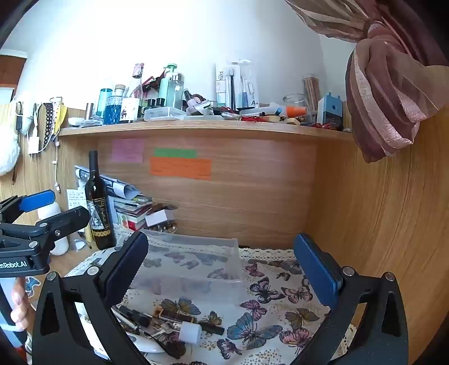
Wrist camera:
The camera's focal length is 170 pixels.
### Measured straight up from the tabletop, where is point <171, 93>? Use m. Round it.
Its height is 0.43m.

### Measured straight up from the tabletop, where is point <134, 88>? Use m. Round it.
Its height is 0.44m.

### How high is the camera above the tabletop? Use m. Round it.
It's 0.29m up.

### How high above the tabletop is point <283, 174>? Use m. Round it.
Its height is 0.23m.

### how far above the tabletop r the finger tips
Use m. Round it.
The drop is 0.23m.

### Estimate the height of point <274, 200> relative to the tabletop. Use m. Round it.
Its height is 0.15m.

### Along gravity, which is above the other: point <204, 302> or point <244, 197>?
It's point <244, 197>.

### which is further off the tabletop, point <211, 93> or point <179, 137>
Point <211, 93> is higher.

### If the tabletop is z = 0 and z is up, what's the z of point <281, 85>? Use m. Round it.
Its height is 0.51m.

